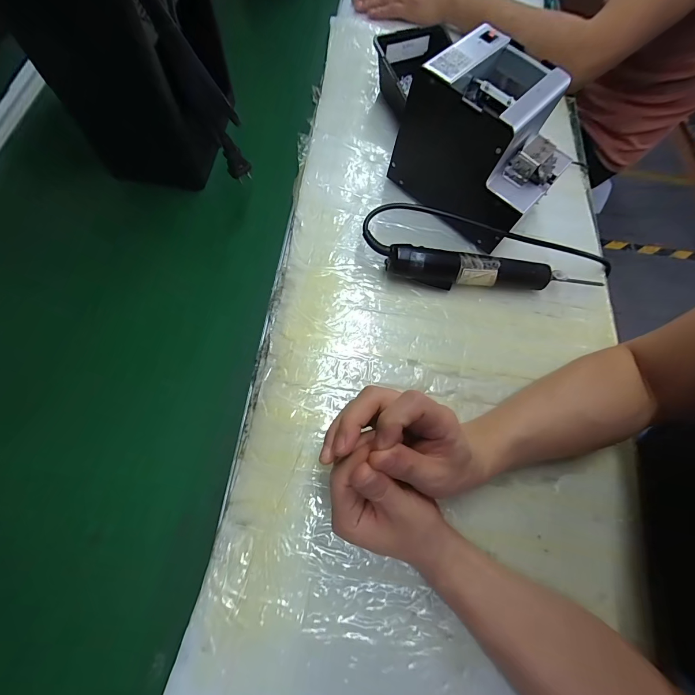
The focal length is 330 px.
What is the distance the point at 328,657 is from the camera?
285mm

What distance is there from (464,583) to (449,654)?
0.334ft

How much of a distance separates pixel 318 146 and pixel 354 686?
0.608 m

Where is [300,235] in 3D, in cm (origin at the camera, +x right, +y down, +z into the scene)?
(-6.1, -14.4, 42.4)

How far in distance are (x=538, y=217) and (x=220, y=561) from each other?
578 mm

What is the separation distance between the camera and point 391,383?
370 mm

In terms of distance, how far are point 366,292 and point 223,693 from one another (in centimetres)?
39.5

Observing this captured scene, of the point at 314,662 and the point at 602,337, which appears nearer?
the point at 314,662

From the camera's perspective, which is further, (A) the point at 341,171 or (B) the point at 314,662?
(A) the point at 341,171

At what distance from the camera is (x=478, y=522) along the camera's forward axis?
332 mm

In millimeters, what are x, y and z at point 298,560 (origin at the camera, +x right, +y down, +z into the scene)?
(-46, 197, 302)

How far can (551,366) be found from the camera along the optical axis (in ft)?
1.299

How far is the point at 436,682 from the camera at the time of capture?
28.6cm

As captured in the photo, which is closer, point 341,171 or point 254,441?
point 254,441

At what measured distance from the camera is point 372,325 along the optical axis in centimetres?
39.0

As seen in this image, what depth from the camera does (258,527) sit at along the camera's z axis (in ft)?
1.006

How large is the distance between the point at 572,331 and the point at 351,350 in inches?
11.25

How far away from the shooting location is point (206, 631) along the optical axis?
0.908 feet

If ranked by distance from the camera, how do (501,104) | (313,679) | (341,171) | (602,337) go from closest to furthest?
(313,679) → (501,104) → (602,337) → (341,171)

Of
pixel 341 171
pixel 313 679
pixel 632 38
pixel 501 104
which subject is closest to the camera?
pixel 313 679

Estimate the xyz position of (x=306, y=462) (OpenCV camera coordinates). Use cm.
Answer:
(-4.1, 11.6, 33.0)

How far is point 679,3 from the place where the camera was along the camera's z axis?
1.609ft

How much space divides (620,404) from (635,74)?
676mm
